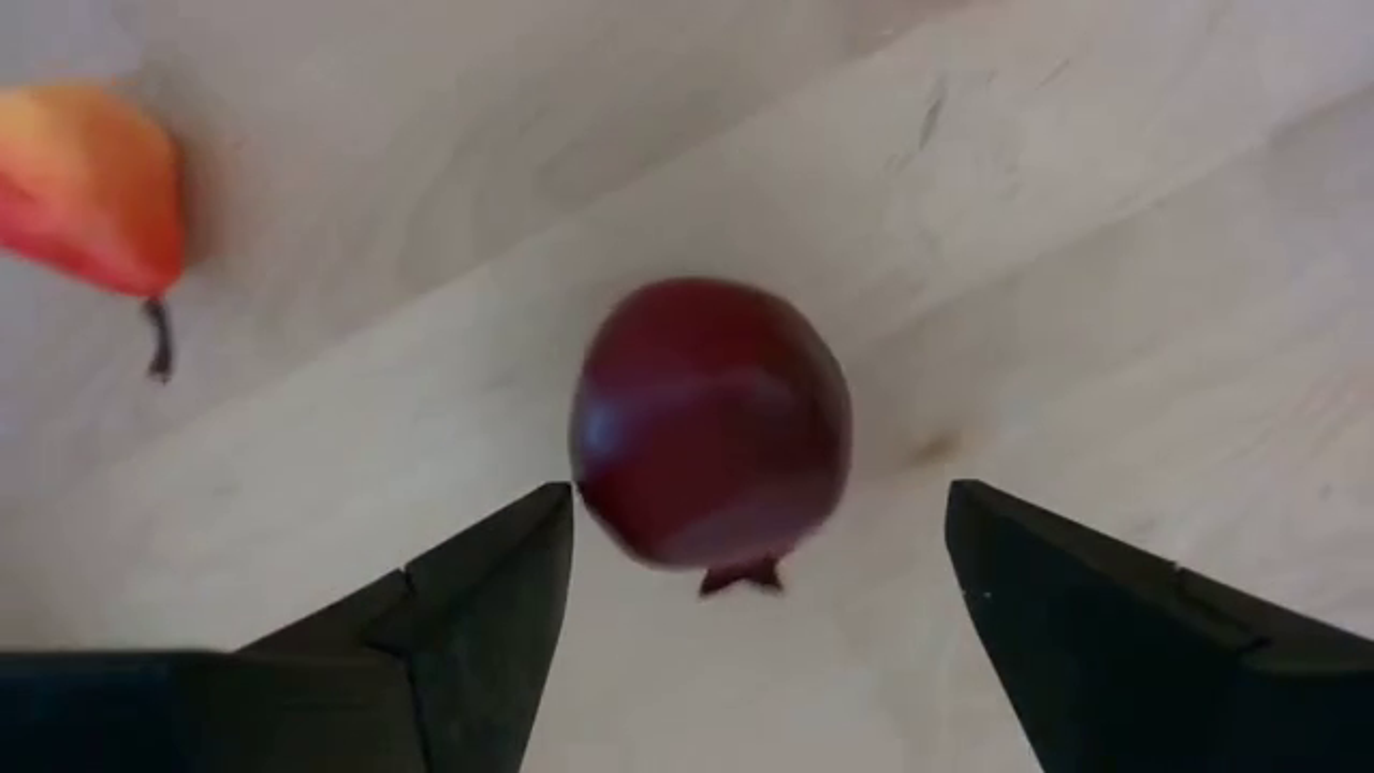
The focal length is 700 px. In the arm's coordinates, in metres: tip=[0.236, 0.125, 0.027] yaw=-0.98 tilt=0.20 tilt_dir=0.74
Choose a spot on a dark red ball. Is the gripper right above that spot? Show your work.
Dark red ball: at (713, 421)
Spot straight below the gripper: (756, 509)
Offset right in the image ≈ -0.007 m
Offset up in the image ≈ 0.015 m
Image right, in the arm's axes = (cos(yaw), sin(yaw)) = (cos(-0.98), sin(-0.98)) = (0.557, -0.830)
Image up, in the arm's axes = (-sin(yaw), cos(yaw)) = (0.830, 0.557)
Move = offset right × image right + offset up × image up = -0.007 × (0.557, -0.830) + 0.015 × (0.830, 0.557) = (0.009, 0.014) m
New position = tip + move = (0.236, 0.125) + (0.009, 0.014) = (0.245, 0.139) m
Length of the move = √(0.009² + 0.014²) = 0.017 m
Lined up (within 0.02 m)? 0.017 < 0.02, so yes
